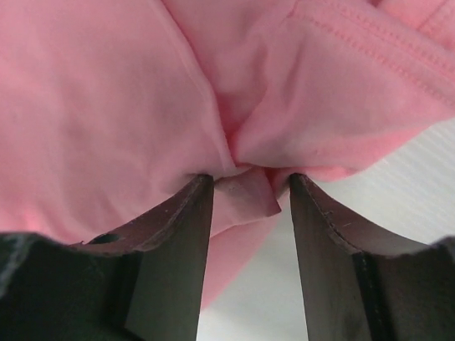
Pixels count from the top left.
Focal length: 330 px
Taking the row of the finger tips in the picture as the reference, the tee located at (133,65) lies above it.
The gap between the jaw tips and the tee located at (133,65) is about 70 mm.
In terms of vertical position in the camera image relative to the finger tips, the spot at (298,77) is further up.
